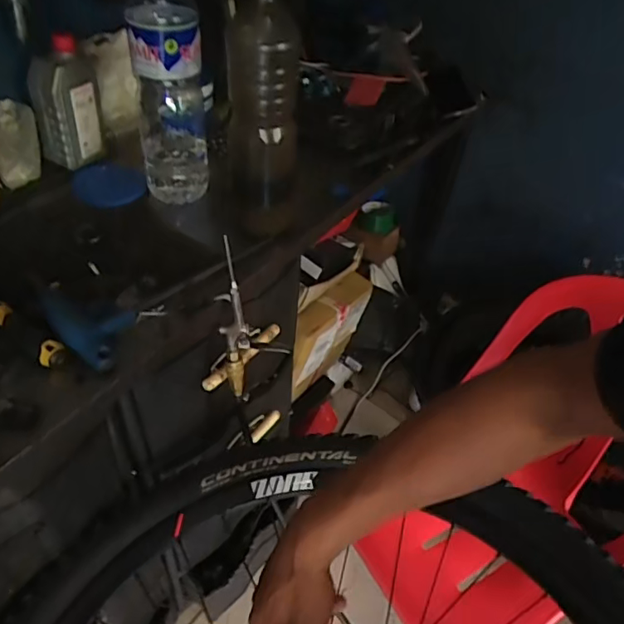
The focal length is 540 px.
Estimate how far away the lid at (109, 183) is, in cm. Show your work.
Edge pixels: (72, 185), (146, 185)
Real size ≈ 11.0 cm
Size in pixels = 146 - 72 = 74 px
Distance from the camera = focal length · real size / size in pixels = 540 · 11.0 / 74 = 80.3 cm
